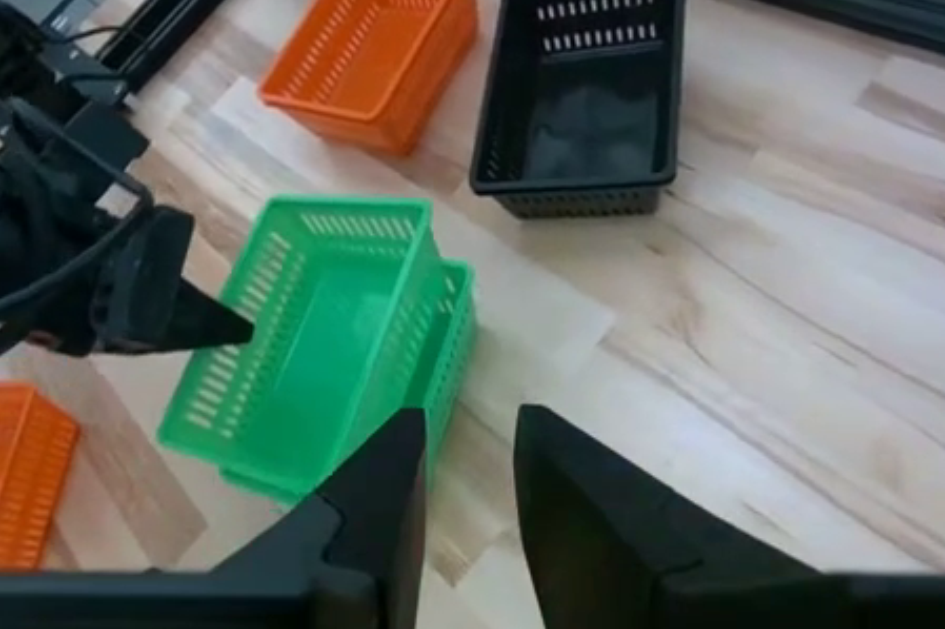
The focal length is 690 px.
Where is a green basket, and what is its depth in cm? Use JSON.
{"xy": [285, 398], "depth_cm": 42.0}
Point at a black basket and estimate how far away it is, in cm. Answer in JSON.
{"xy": [575, 146], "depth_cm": 44.8}
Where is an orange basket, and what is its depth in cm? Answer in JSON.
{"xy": [384, 38], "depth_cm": 55.3}
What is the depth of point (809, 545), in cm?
31.3
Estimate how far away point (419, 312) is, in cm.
35.9
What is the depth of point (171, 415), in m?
0.372
